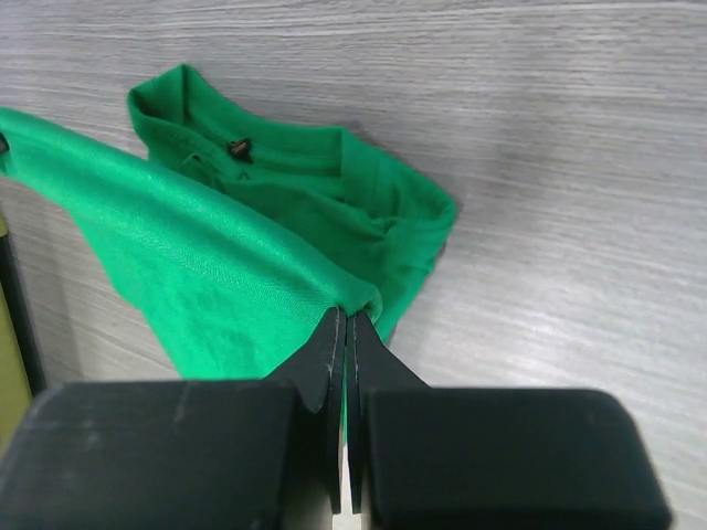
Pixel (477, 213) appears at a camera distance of 21 cm.
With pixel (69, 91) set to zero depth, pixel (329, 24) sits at -11 cm.
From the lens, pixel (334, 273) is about 15 cm away.
